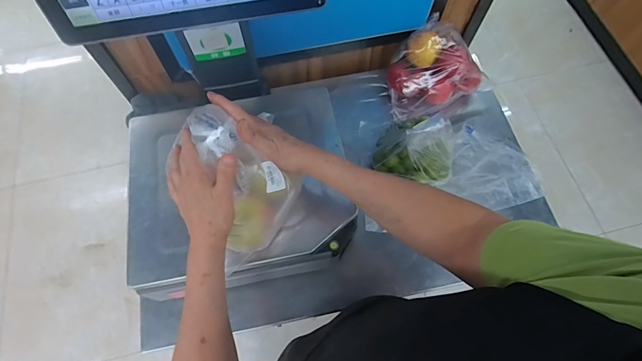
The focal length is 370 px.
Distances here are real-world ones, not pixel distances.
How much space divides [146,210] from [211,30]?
0.993 ft

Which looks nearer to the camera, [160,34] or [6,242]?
[160,34]

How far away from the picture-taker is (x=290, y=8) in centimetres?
50.3

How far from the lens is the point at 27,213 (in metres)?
1.52

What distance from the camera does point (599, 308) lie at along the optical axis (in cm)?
24.0

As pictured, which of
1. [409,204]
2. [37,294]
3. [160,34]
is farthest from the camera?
[37,294]

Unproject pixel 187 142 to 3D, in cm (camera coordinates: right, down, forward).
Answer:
(-17.5, -5.0, 47.8)

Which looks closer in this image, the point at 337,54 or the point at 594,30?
the point at 337,54

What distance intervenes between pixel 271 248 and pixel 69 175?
1.47 m

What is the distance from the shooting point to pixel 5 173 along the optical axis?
1584 millimetres

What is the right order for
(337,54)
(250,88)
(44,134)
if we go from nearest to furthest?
(250,88), (337,54), (44,134)

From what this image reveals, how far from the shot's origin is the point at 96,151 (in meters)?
1.65

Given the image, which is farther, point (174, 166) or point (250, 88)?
point (250, 88)

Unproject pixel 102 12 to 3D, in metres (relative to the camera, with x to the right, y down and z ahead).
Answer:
(-0.273, -0.210, 0.449)

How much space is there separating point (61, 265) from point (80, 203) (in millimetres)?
255

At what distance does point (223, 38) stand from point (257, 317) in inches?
19.11

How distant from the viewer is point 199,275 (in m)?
0.41

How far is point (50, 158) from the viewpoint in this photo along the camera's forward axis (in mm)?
1619

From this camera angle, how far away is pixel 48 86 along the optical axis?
68.21 inches

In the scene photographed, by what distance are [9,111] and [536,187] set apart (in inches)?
83.53

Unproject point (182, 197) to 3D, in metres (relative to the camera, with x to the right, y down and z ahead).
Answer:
(-0.181, 0.022, 0.477)

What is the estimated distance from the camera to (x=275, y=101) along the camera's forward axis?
73.1cm

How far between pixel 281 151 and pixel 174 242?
239 millimetres
